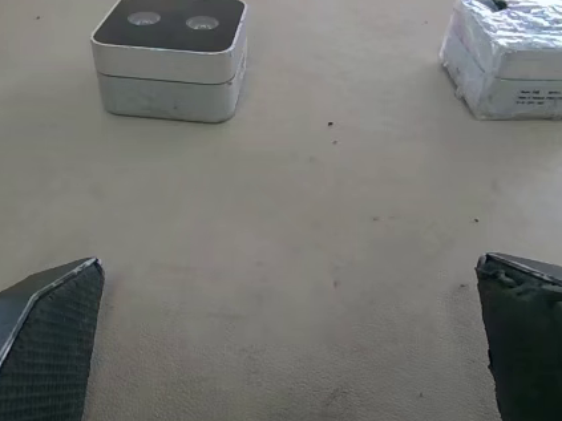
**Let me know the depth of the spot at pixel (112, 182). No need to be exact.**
It's 13 centimeters away.

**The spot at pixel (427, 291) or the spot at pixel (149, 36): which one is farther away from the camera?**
My answer is the spot at pixel (149, 36).

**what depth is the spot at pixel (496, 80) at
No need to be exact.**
16 centimeters or so.

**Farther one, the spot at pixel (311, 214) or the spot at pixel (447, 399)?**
The spot at pixel (311, 214) is deeper.

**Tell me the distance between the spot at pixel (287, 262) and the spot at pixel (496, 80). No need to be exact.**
Roughly 9 centimeters.

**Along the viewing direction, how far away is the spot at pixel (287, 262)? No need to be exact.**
I'd estimate 12 centimeters.

